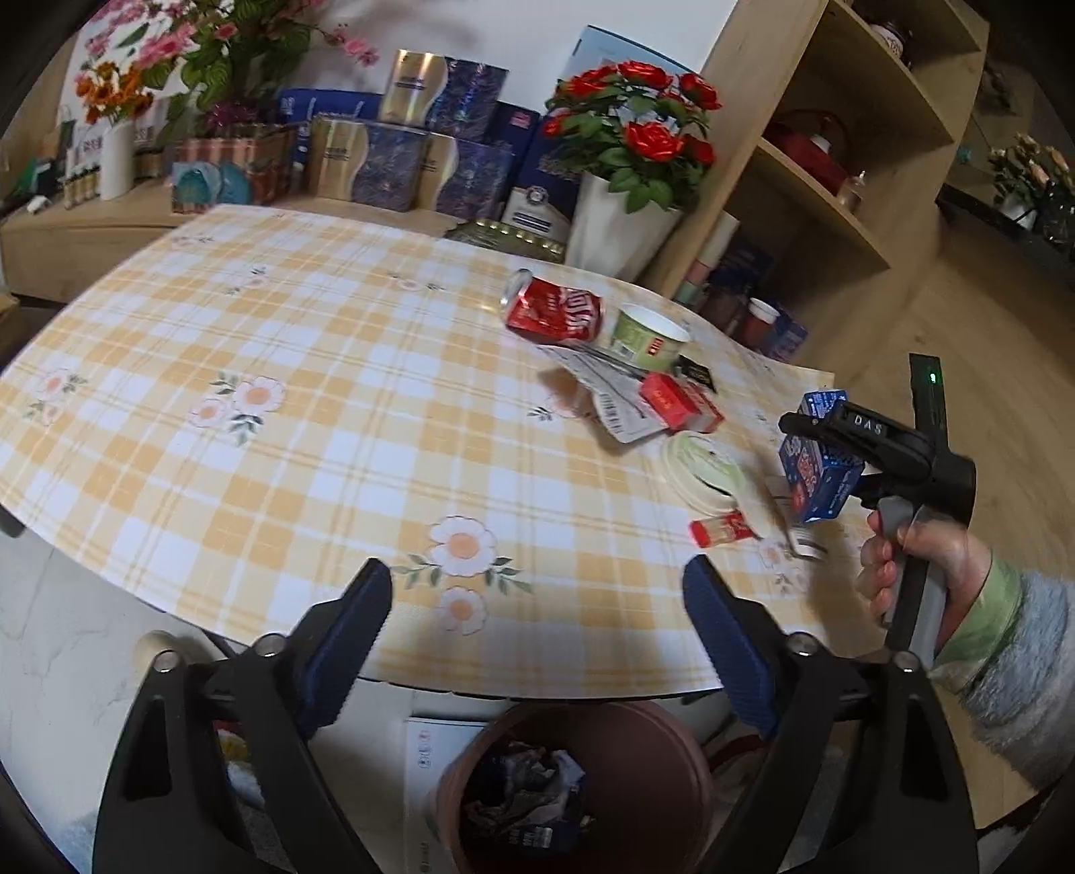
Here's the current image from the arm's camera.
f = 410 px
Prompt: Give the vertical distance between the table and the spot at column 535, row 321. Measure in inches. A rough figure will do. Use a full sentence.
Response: Relative to the table, the height of the spot at column 535, row 321 is 1 in.

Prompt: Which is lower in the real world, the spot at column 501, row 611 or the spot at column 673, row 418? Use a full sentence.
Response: Of the spot at column 501, row 611 and the spot at column 673, row 418, the spot at column 501, row 611 is lower.

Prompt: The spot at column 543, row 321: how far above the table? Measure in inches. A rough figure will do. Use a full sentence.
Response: Relative to the table, the height of the spot at column 543, row 321 is 1 in.

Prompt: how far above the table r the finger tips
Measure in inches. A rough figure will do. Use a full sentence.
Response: To bring its tips level with the table, the hand must descend 3 in.

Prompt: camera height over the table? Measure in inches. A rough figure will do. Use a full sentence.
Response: The lens's height over the table is 8 in.

